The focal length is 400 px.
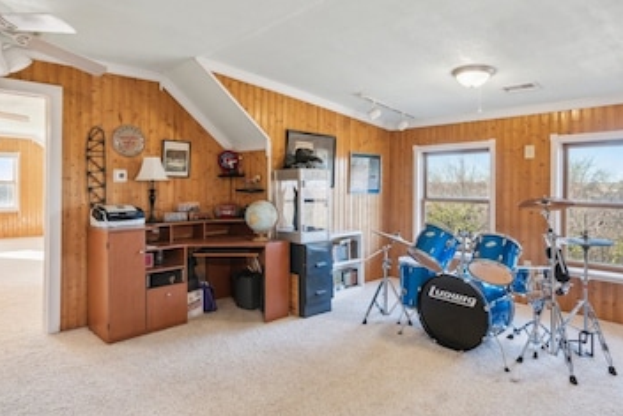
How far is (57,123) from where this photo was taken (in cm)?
345

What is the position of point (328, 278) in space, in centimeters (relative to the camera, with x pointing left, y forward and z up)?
(-17, 441, -74)

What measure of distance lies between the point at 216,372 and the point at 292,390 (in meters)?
0.61

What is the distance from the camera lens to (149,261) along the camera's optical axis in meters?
3.71

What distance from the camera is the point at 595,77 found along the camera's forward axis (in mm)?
3498

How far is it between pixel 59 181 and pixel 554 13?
159 inches

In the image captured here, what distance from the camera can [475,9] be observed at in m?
2.36

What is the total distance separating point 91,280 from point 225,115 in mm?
2061

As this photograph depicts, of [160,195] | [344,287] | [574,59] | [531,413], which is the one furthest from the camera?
[344,287]

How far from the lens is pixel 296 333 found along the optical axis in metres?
3.77

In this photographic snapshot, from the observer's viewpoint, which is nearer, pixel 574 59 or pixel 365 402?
pixel 365 402

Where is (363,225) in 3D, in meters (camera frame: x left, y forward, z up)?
(-0.72, 5.61, -0.21)

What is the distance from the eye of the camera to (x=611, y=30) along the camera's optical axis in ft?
8.51

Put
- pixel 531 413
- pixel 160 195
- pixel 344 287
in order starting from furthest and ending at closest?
pixel 344 287
pixel 160 195
pixel 531 413

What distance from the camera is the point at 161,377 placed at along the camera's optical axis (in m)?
2.87

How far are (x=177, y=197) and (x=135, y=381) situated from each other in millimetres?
1974

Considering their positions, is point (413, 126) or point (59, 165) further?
point (413, 126)

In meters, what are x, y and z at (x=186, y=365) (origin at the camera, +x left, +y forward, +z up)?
(0.95, 3.07, -1.17)

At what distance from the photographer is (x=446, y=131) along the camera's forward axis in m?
5.35

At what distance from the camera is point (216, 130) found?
14.6 feet

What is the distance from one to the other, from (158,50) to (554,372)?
159 inches

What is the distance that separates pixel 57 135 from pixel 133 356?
2039 mm
